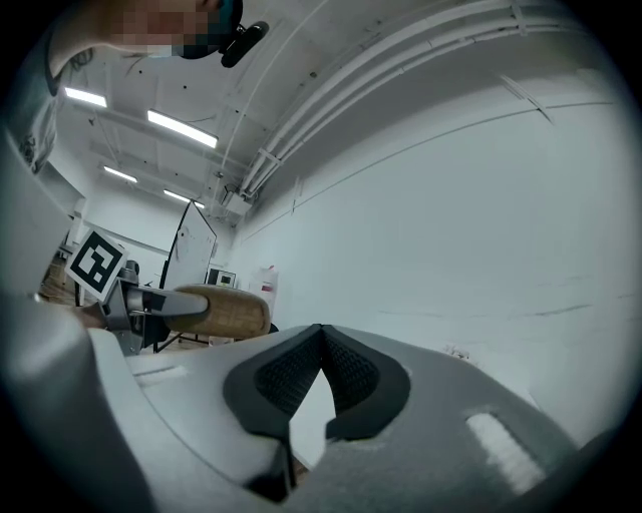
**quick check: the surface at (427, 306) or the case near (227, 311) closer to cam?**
case near (227, 311)

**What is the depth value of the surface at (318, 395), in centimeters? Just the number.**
77.6

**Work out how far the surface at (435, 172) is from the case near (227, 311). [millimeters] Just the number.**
1077

